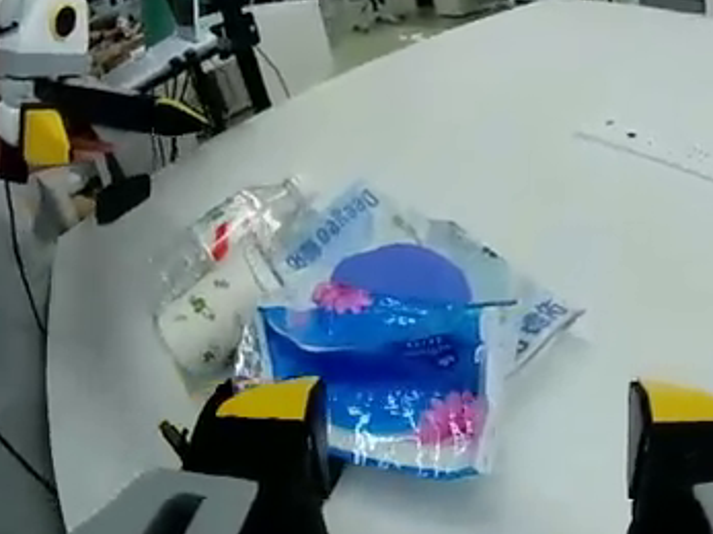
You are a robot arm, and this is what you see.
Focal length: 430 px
<question>If you measured from the camera, how much farther would the spot at pixel (498, 148) be than the spot at pixel (561, 393)? Use cm.</question>
<answer>18.8 centimetres</answer>
<question>If you measured from the camera, how much farther would the spot at pixel (313, 163) be than the spot at pixel (241, 362)? Use cm.</question>
<answer>24.7 centimetres</answer>
<question>If you measured from the camera, how much farther would the spot at pixel (144, 212) be than the spot at pixel (500, 432)? Use cm.</question>
<answer>31.8 centimetres</answer>
<question>Find the real distance, not the image one, between the spot at pixel (313, 163) and the spot at pixel (144, 212). Use cm.</question>
<answer>24.3 centimetres</answer>
<question>Depth reading at the spot at pixel (701, 278)? Use cm.</question>
<answer>21.5 centimetres</answer>
<question>I want to know how far the spot at pixel (241, 362) is from the spot at pixel (561, 393). Use cm.</question>
<answer>17.2 centimetres</answer>
